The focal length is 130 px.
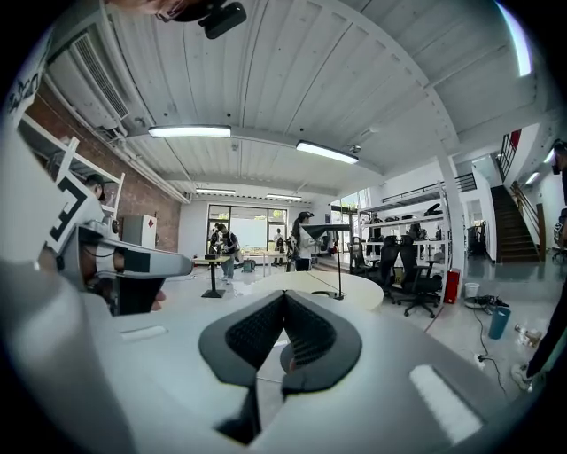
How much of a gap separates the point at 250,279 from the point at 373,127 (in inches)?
134.63

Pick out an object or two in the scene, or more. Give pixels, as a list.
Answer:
- lamp [338, 258]

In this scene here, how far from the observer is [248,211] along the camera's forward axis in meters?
4.28

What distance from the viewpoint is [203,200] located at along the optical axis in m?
3.98

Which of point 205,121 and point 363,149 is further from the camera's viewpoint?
point 363,149

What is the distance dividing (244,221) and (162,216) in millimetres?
2427

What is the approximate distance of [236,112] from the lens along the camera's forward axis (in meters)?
1.26

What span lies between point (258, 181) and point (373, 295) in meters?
3.18

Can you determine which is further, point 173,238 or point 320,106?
point 173,238

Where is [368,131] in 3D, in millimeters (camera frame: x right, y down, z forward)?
(1010, -1162, 1281)

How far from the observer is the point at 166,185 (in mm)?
2500

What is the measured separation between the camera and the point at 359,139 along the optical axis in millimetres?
1665

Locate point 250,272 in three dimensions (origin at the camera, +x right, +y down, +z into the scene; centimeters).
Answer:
(-94.6, 124.0, 343.8)

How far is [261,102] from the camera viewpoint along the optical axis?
116.0 cm

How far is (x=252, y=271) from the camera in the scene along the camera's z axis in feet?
11.62

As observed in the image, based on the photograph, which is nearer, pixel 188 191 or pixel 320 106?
pixel 320 106

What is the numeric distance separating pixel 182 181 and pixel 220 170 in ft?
3.27

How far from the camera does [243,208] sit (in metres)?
4.24
